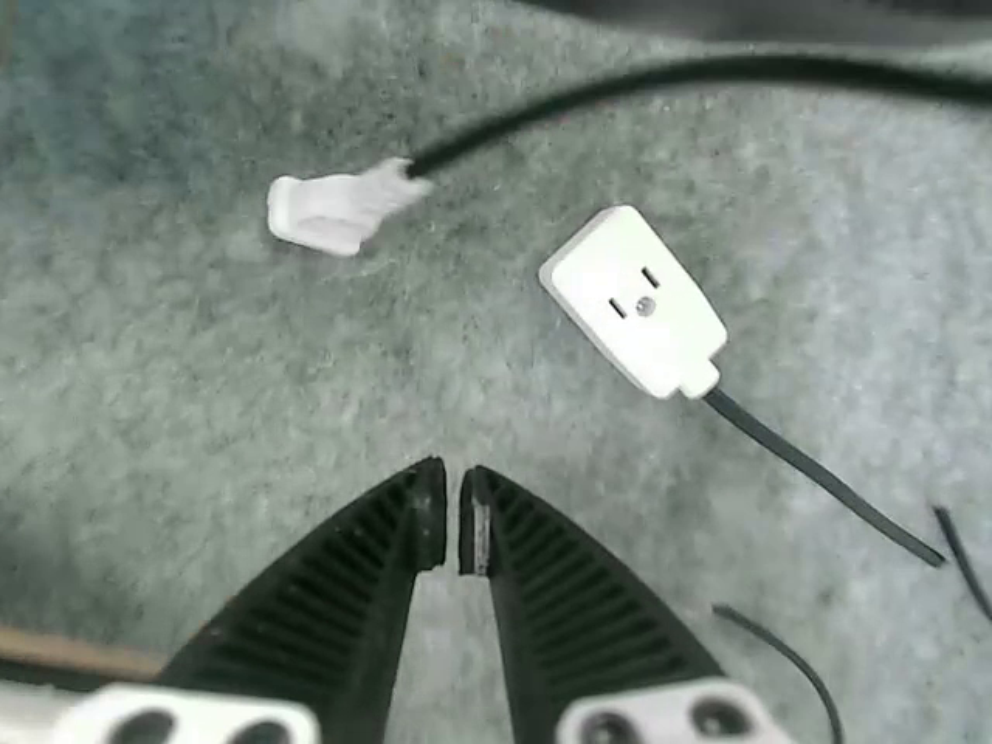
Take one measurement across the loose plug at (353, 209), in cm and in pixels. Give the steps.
True size ~ 4.1 cm
Edges: (269, 224), (422, 197)
Size in the image = sqrt((422 - 269)**2 + (224 - 197)**2) = 155 px
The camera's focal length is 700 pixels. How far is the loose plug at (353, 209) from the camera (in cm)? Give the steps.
Distance = focal length * true size / size in the image = 700 * 4.1 / 155 = 18.5 cm
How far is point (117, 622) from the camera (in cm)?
19.5
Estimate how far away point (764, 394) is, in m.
0.23
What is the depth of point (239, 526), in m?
0.20
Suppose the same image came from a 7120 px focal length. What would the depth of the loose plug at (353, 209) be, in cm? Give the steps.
Distance = focal length * true size / size in the image = 7120 * 4.1 / 155 = 188.3 cm
